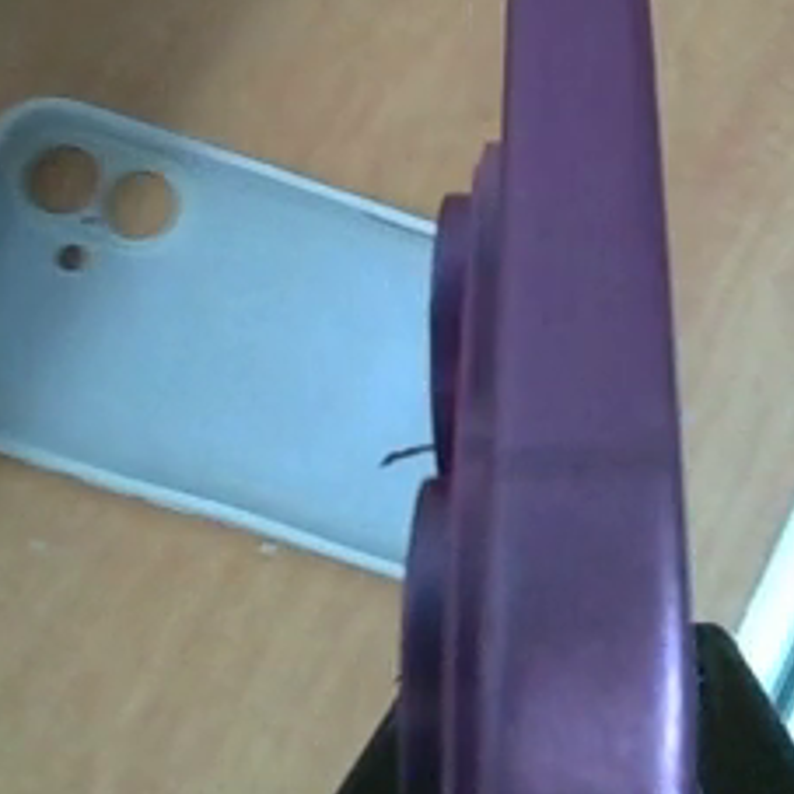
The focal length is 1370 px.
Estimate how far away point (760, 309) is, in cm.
32.5
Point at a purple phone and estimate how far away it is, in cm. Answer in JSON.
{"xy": [550, 596], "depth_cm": 5.0}
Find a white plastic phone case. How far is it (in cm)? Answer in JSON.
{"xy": [208, 344], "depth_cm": 30.0}
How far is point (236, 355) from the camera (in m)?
0.300
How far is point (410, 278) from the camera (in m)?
0.310
